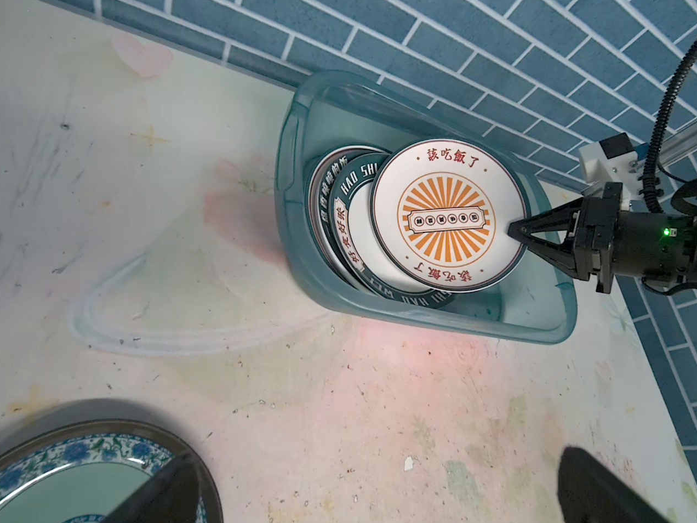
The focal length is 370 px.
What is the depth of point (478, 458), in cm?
38.5
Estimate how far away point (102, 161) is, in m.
0.311
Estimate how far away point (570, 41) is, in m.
0.484
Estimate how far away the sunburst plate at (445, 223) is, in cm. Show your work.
Physical size ≈ 15.5 cm
Edge pixels: (450, 139), (450, 290)
Size in pixels = 290 - 139 = 151 px
Depth = focal length · physical size / size in pixels = 370 · 15.5 / 151 = 38.0 cm
